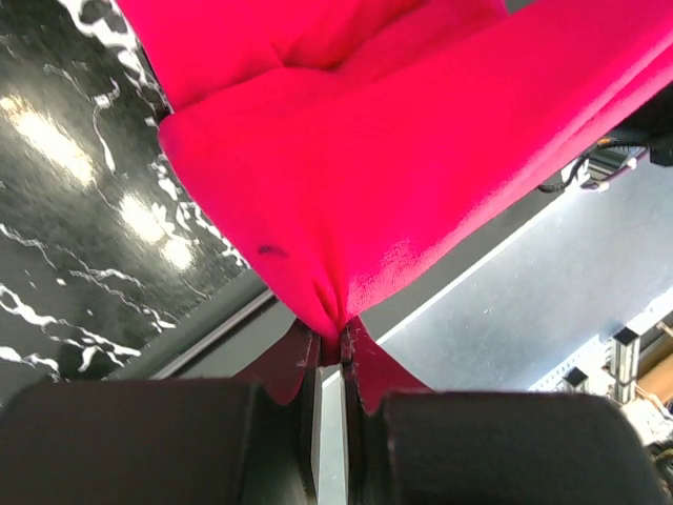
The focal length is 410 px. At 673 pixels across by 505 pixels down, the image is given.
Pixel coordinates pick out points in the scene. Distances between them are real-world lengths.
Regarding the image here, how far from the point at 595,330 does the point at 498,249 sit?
1.109 ft

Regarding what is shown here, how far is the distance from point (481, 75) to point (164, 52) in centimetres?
16.3

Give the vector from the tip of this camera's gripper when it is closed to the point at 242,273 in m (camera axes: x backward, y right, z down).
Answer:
(-0.169, -0.072, -0.006)

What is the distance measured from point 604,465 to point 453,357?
0.50 metres

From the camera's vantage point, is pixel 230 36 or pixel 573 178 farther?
pixel 573 178

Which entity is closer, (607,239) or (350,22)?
(350,22)

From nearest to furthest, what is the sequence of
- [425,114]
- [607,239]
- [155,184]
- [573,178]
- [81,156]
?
[425,114] < [81,156] < [155,184] < [573,178] < [607,239]

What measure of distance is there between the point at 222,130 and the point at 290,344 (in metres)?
0.14

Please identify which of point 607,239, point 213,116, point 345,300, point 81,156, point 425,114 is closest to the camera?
point 345,300

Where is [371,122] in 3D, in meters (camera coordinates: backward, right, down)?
(-0.186, 0.015, -0.061)

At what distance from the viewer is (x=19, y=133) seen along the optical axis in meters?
0.21

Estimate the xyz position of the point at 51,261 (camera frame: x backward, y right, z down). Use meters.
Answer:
(-0.255, -0.180, 0.003)

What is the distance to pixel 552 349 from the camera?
1.998 ft

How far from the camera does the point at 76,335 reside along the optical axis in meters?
0.29

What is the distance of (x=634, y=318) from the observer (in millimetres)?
678

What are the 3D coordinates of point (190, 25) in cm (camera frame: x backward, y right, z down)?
(-21.3, -7.7, -12.1)

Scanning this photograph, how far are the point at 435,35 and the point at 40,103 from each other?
0.710 ft

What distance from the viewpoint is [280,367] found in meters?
0.08

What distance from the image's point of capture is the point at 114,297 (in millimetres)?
284

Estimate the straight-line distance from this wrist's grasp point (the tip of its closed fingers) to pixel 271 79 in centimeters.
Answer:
14.0

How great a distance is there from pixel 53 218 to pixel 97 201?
0.03 meters

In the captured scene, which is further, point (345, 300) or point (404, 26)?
point (404, 26)

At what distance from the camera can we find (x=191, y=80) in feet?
0.74

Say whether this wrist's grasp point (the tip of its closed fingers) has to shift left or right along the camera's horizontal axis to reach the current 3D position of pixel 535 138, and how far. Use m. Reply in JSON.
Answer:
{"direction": "right", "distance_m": 0.084}

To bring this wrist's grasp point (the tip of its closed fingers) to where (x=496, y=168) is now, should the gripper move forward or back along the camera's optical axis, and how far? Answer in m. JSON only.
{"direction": "forward", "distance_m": 0.019}

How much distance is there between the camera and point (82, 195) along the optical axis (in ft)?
0.80

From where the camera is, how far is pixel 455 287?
43.2cm
